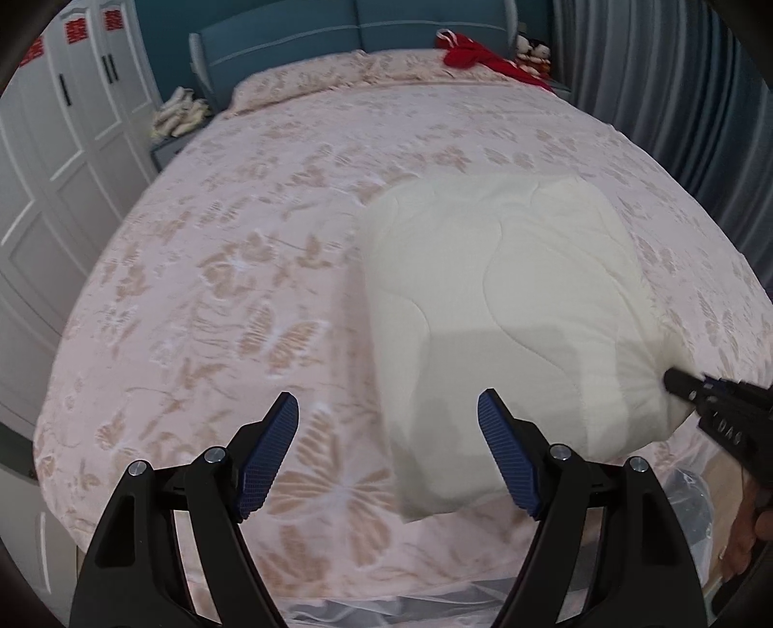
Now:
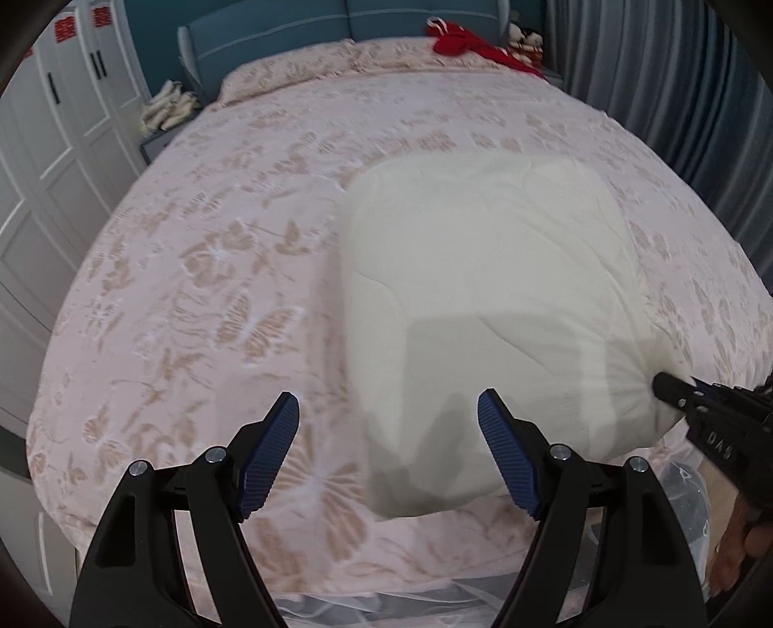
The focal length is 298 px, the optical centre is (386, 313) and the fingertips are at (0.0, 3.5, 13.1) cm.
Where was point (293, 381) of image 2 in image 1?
[318, 393]
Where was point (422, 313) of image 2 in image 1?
[447, 327]
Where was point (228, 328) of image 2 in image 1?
[251, 339]
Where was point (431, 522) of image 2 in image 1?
[453, 527]
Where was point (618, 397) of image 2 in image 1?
[630, 394]
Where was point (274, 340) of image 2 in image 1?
[299, 353]
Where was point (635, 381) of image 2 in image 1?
[645, 379]
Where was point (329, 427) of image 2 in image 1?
[355, 437]
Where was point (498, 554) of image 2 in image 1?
[515, 556]
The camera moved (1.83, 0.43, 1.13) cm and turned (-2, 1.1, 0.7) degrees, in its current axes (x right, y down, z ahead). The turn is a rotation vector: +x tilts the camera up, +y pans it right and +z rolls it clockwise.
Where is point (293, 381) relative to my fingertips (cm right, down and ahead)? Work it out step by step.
In image 1: (318, 393)
Lens distortion: too large to triangulate
Estimated depth ≈ 27.1 cm
Right of the camera ≈ -8.9 cm
Down from the camera ≈ 6.5 cm
From the fingertips = (right, down, depth) - fingertips = (-8.9, 6.5, 27.1) - (0.0, 3.5, 13.1) = (-8.9, 3.0, 14.0) cm
Between the fingers? no
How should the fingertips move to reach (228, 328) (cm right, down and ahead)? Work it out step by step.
In image 1: (251, 339)
Lens distortion: too large to triangulate
Estimated depth ≈ 31.2 cm
Right of the camera ≈ -18.4 cm
Down from the camera ≈ 1.7 cm
From the fingertips = (right, down, depth) - fingertips = (-18.4, 1.7, 31.2) - (0.0, 3.5, 13.1) = (-18.4, -1.8, 18.1) cm
Between the fingers? no
